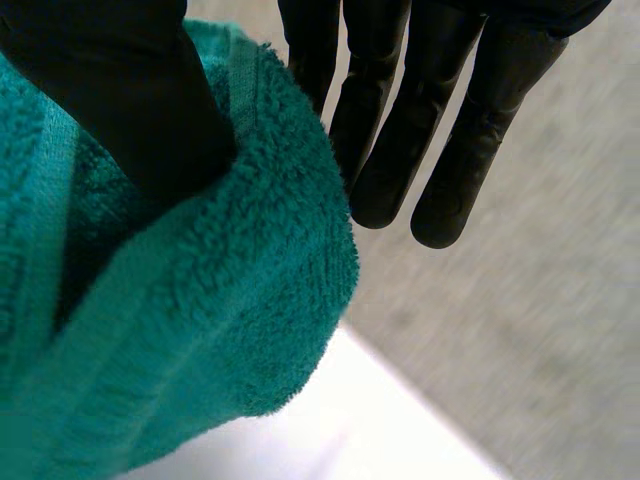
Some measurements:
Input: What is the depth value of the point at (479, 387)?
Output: Roughly 0.548 meters
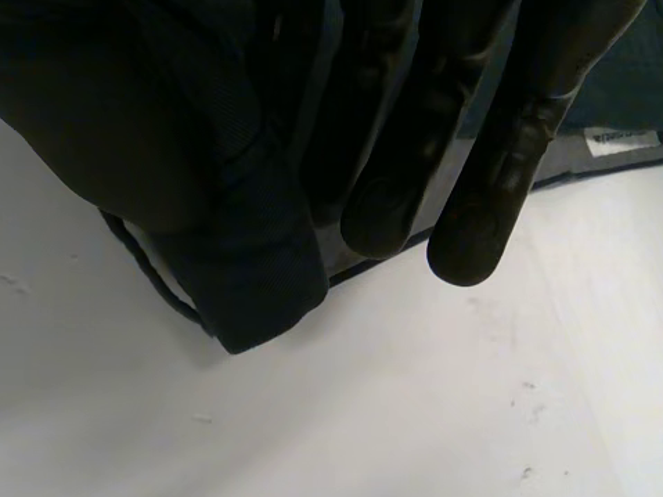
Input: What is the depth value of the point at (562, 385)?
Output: Roughly 0.240 meters
